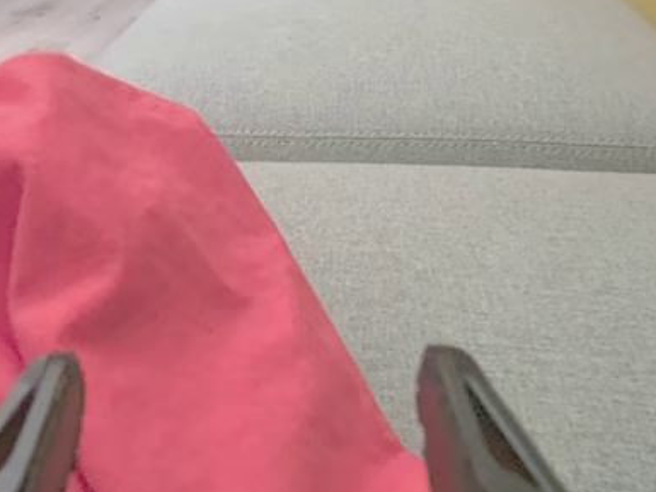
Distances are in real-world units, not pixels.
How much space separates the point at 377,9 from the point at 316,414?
2.187ft

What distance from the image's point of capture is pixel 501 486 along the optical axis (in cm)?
8.4

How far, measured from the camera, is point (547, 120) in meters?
0.63

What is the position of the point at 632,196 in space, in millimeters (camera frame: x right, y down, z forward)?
(147, -23, 428)

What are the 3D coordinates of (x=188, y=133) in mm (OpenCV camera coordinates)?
(-39, -31, 236)

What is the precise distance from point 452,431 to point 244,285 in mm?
126

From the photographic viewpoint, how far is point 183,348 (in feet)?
0.61

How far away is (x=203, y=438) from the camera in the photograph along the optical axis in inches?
6.66

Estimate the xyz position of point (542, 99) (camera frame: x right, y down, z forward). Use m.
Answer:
(0.155, -0.106, 0.644)

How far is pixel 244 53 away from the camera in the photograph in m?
0.70

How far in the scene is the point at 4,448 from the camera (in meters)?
0.09

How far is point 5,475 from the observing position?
3.23 inches

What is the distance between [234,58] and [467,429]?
63.7 centimetres

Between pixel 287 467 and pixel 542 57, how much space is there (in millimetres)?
598

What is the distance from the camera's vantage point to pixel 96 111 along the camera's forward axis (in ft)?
0.70

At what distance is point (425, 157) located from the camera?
62.9 centimetres
